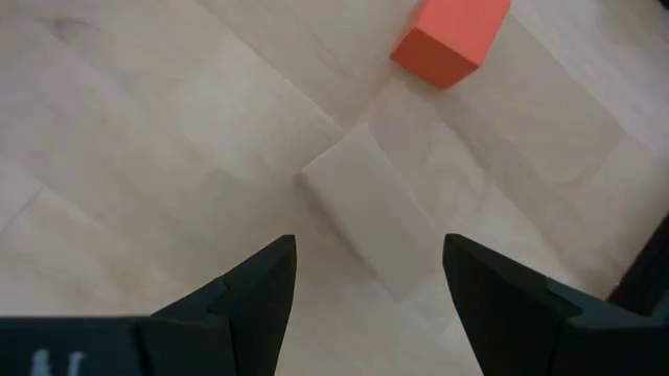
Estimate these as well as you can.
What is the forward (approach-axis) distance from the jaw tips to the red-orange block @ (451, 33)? 42 mm
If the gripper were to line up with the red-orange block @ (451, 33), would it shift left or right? Right
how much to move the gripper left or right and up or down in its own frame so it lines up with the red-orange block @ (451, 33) Right 32 mm, up 66 mm
